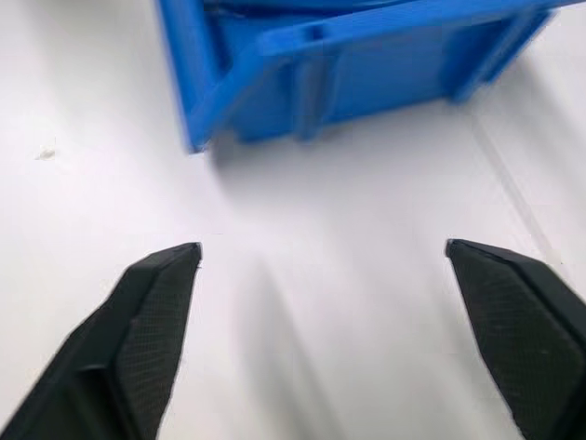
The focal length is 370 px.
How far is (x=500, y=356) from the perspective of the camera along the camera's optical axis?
0.077m

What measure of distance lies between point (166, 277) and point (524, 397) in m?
0.075

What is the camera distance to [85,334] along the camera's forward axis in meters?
0.062

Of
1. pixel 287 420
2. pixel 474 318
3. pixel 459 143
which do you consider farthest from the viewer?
pixel 459 143

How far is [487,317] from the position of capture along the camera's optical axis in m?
0.083

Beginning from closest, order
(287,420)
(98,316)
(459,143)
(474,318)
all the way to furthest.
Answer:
(98,316)
(474,318)
(287,420)
(459,143)

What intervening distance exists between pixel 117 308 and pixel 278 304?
0.367 ft

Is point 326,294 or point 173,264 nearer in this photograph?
point 173,264

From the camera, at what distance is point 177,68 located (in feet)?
0.583

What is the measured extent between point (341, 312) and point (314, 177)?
71 millimetres

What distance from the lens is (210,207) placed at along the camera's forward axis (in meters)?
0.189

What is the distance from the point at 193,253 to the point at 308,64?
87 millimetres

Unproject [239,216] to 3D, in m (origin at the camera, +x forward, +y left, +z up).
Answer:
(0.187, 0.027, 0.002)

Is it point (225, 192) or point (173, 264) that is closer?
point (173, 264)

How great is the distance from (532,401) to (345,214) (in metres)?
0.127

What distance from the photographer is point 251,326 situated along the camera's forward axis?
168 mm

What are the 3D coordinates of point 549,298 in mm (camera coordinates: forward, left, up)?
(66, -47, -14)

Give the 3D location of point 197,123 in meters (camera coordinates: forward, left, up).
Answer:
(0.161, 0.042, 0.043)

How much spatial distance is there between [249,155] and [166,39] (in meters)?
0.072

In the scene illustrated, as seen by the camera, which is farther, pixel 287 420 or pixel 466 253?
pixel 287 420

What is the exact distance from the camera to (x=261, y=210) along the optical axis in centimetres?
18.9

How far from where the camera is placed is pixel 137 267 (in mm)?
78

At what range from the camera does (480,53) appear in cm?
17.5
